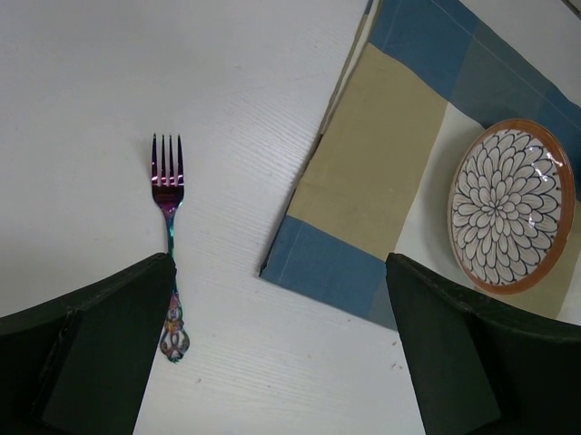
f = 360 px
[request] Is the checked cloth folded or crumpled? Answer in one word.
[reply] Folded
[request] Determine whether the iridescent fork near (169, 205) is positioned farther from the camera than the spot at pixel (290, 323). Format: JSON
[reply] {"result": false}
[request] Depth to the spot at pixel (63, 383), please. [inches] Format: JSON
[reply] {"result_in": 3}
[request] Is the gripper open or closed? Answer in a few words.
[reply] The gripper is open.
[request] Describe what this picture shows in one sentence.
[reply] Two dark gripper fingers are above a white surface with a shiny multicolored fork on the left and, on the right, a blue, tan and white cloth with a brown-rimmed, petal-patterned dish on it.
